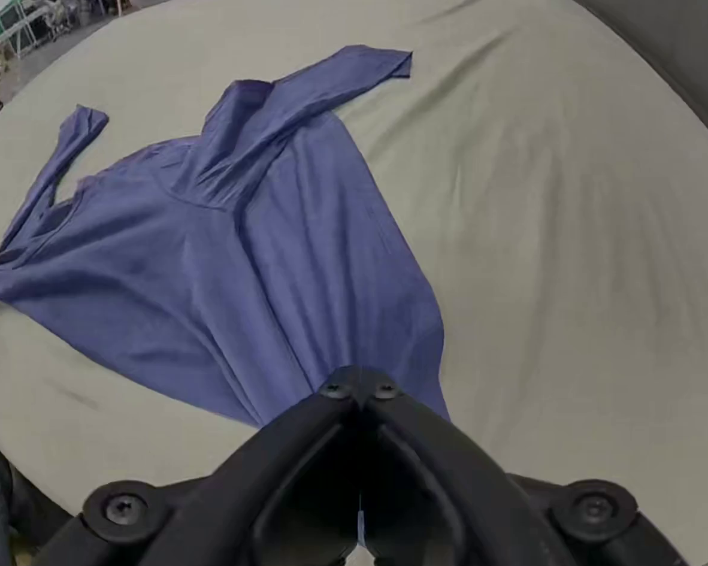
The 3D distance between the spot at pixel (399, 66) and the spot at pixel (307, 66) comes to 5.7 inches.
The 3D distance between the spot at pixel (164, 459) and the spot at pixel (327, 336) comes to 6.0 inches.
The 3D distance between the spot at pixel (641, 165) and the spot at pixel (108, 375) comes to 23.3 inches.
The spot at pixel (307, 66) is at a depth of 17.7 inches.
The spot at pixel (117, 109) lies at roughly 18.1 inches from the camera.
